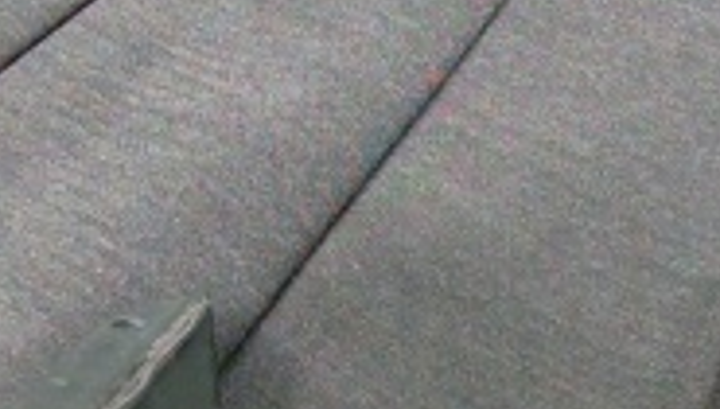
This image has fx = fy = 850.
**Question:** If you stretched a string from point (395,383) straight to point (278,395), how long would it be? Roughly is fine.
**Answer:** 14 mm

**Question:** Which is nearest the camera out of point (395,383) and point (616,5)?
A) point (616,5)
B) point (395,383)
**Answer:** B) point (395,383)

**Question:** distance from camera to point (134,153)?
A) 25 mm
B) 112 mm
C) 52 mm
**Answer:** B) 112 mm

